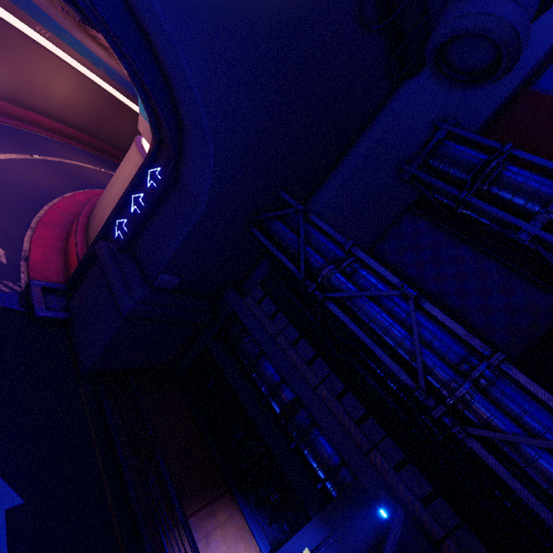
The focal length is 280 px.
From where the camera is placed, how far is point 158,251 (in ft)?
36.1

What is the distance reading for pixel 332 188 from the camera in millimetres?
12781

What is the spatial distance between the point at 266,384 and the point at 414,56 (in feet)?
48.1

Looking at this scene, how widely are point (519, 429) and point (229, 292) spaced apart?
11.0 meters

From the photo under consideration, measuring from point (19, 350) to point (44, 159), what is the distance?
77.8 feet

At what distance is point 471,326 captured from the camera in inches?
435

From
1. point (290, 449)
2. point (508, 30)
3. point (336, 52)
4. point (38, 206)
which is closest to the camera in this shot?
point (508, 30)

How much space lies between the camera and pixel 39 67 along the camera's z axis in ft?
92.2

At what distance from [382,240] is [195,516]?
1355 cm

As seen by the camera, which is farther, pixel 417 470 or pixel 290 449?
pixel 290 449

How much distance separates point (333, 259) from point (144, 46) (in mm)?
9093

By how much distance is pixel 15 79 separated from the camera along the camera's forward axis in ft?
88.5

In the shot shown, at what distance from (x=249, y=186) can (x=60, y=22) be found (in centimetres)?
3045

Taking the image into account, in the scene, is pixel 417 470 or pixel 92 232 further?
pixel 92 232

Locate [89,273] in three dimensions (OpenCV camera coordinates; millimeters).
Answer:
(-8594, -139, 12703)

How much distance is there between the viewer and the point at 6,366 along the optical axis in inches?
383

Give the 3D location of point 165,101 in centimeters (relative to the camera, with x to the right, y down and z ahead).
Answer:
(-382, -603, 952)

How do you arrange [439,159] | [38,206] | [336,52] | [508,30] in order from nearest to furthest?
[508,30] < [336,52] < [439,159] < [38,206]

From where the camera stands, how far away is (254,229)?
11.9 m

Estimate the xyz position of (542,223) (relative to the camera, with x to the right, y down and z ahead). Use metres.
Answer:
(9.11, -1.82, 9.48)

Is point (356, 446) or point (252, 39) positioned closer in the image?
point (252, 39)

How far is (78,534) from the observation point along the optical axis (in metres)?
7.58

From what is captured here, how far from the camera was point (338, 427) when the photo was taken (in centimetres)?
958
